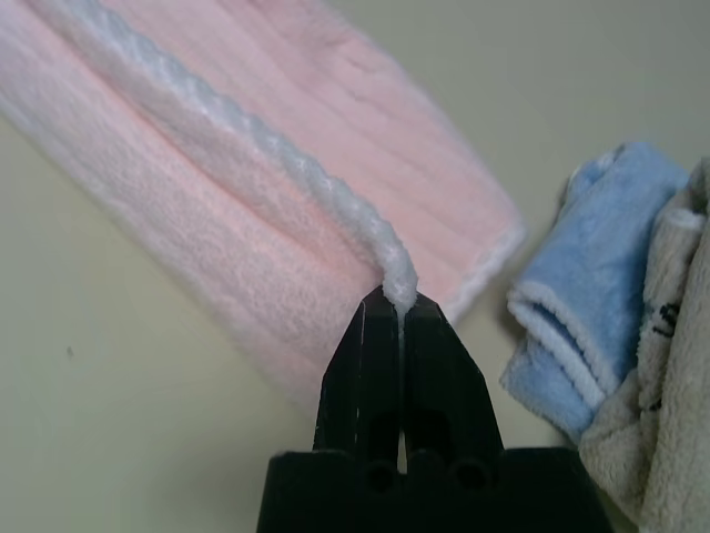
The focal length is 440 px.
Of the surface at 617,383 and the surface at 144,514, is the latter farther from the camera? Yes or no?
No.
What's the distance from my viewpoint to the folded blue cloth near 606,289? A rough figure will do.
Looks like 19cm.
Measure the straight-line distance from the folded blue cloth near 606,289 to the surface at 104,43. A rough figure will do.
Around 22cm, point to point.
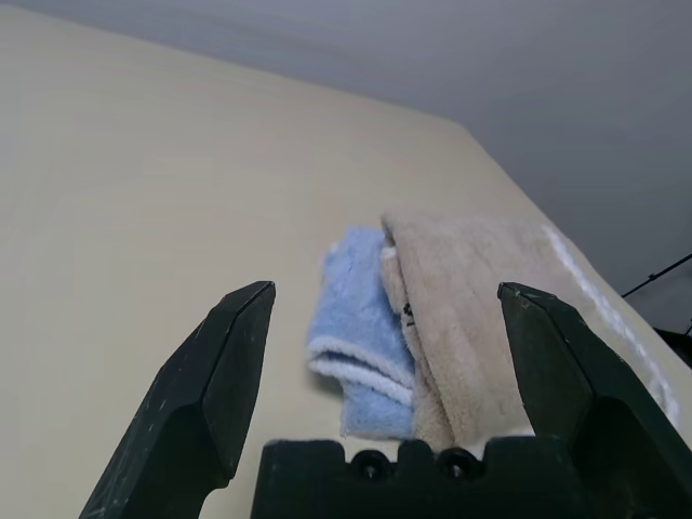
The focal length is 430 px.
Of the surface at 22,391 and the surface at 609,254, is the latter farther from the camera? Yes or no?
Yes.
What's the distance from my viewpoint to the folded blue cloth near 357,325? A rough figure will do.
Looks like 23cm.
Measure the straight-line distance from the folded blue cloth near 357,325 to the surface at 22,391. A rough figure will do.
Around 16cm, point to point.
